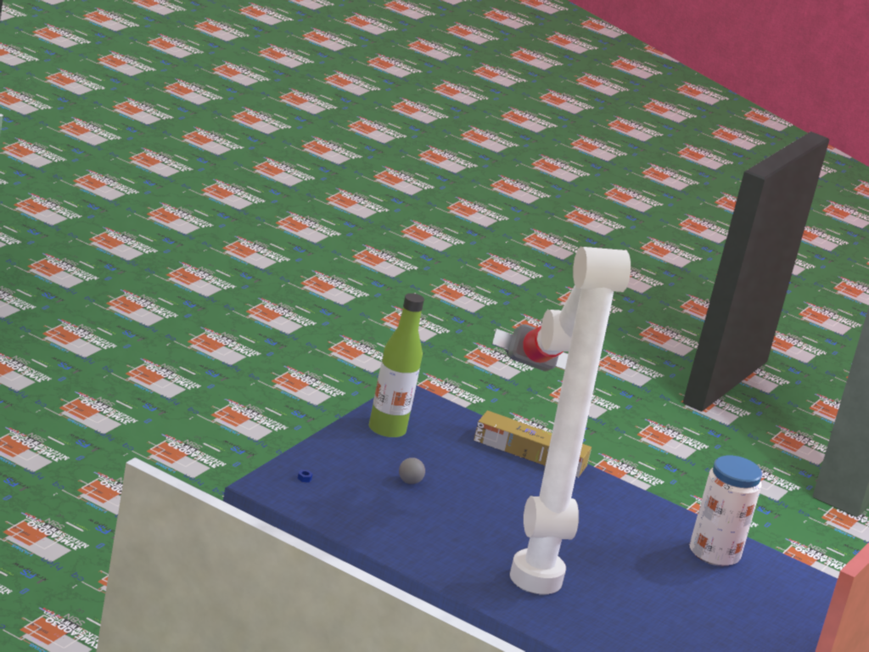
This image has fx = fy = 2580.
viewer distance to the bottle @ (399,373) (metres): 3.98
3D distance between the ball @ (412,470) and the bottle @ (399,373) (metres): 0.17
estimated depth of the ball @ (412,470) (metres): 3.89
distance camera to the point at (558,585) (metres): 3.71
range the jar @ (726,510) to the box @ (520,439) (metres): 0.38
